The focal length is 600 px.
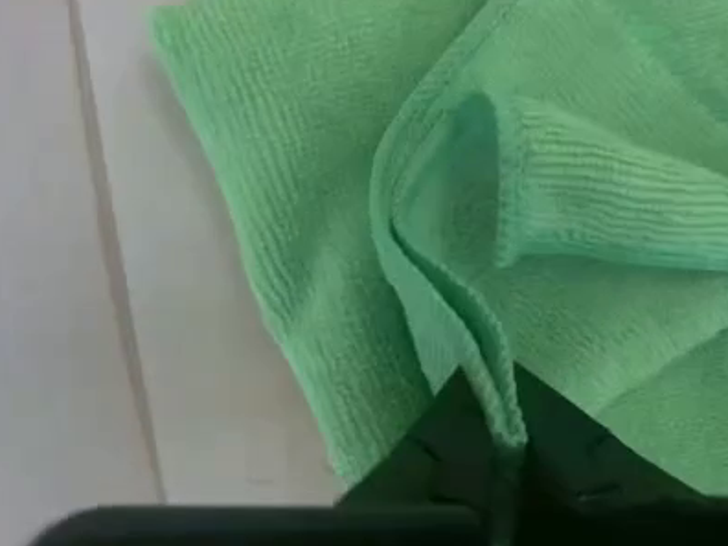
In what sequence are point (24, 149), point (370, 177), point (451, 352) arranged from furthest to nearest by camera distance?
point (24, 149) > point (370, 177) > point (451, 352)

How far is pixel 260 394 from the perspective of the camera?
0.493ft

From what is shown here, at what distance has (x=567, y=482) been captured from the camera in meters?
0.061

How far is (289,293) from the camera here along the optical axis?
4.93 inches

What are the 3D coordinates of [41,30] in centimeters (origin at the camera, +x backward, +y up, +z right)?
(-14.6, 5.6, -7.4)

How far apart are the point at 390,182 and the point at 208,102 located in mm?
40

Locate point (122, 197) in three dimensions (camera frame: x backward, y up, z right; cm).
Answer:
(-14.8, 1.8, -5.7)

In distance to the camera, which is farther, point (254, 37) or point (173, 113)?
point (173, 113)

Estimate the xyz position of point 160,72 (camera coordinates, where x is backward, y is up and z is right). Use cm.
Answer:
(-14.8, 4.8, -4.8)

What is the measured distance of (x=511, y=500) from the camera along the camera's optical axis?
0.252 ft

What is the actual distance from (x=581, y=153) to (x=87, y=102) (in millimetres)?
113

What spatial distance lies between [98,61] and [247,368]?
8.1 centimetres

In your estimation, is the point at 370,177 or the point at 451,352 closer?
the point at 451,352

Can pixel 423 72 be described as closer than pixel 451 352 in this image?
No

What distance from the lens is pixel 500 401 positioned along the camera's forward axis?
85 mm

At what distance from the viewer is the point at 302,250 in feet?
0.411

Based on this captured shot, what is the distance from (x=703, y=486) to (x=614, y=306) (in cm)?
5.7

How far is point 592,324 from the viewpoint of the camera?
129 mm

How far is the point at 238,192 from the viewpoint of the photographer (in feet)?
0.411

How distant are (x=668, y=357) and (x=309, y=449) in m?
0.090

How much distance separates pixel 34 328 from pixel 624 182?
13.5 centimetres

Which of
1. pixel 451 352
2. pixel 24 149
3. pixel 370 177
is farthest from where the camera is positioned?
pixel 24 149

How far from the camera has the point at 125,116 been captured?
0.484 ft
